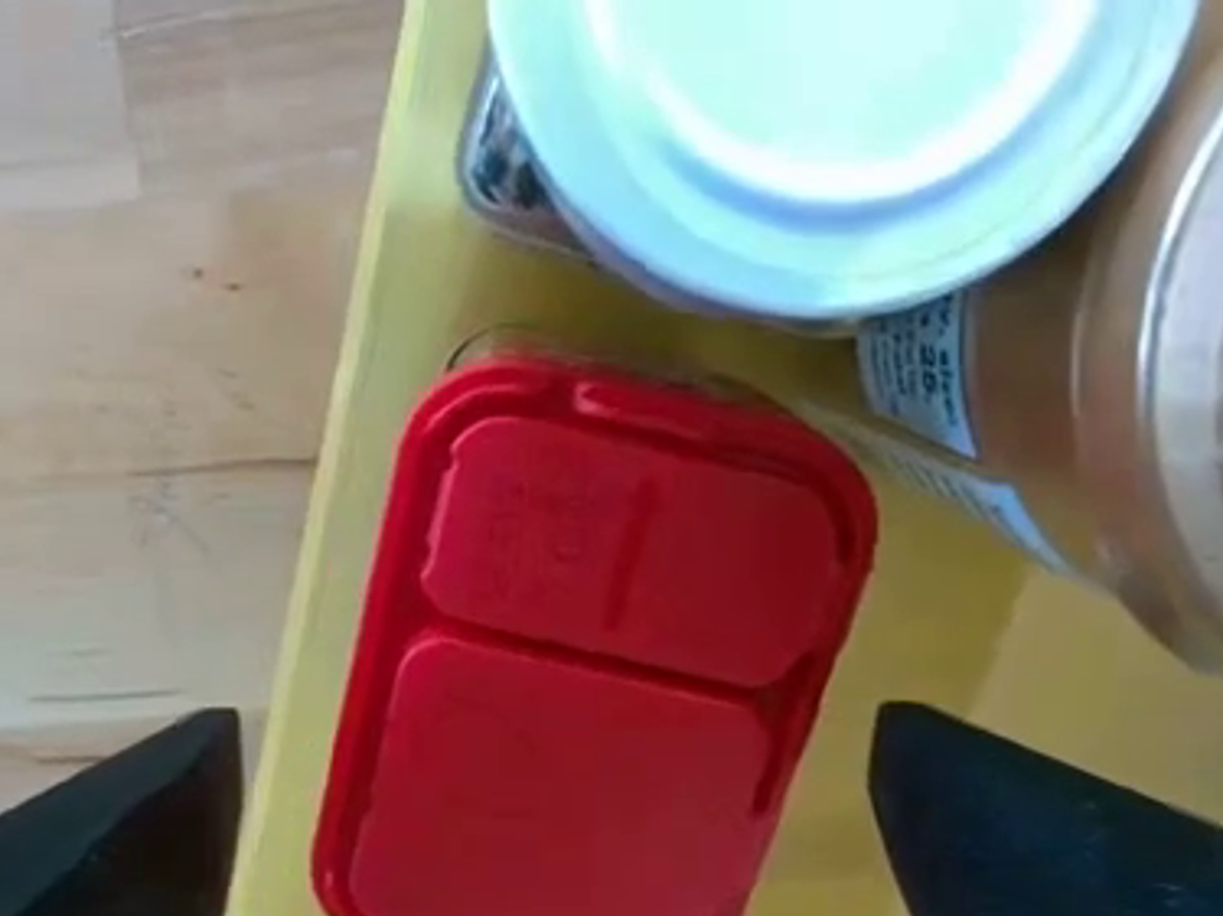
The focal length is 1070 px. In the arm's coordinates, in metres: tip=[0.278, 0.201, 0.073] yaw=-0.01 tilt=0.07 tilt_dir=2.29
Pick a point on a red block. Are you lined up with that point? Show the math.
Red block: at (595, 725)
Spot straight below the gripper: (584, 756)
Gap right in the picture ≈ 0.001 m
Gap up in the picture ≈ 0.004 m
Picture right, in the arm's axes = (cos(yaw), sin(yaw)) = (cos(-0.01), sin(-0.01)) = (1.000, -0.010)
Picture up, in the arm's axes = (-sin(yaw), cos(yaw)) = (0.010, 1.000)
Move = gap right · picture right + gap up · picture up = 0.001 · (1.000, -0.010) + 0.004 · (0.010, 1.000) = (0.001, 0.004) m
New position = tip + move = (0.278, 0.201) + (0.001, 0.004) = (0.279, 0.205) m
Distance to move = √(0.001² + 0.004²) = 0.004 m
Lined up (within 0.02 m)? 0.004 < 0.02, so yes
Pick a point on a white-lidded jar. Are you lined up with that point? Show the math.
White-lidded jar: at (833, 132)
Spot straight below the gripper: (584, 756)
Gap right in the picture ≈ 0.013 m
Gap up in the picture ≈ 0.058 m
Picture right, in the arm's axes = (cos(yaw), sin(yaw)) = (cos(-0.01), sin(-0.01)) = (1.000, -0.010)
Picture up, in the arm's axes = (-sin(yaw), cos(yaw)) = (0.010, 1.000)
Move = gap right · picture right + gap up · picture up = 0.013 · (1.000, -0.010) + 0.058 · (0.010, 1.000) = (0.014, 0.058) m
New position = tip + move = (0.278, 0.201) + (0.014, 0.058) = (0.292, 0.259) m
Distance to move = √(0.014² + 0.058²) = 0.060 m
Lined up (within 0.02 m)? 0.060 ≥ 0.02, so no
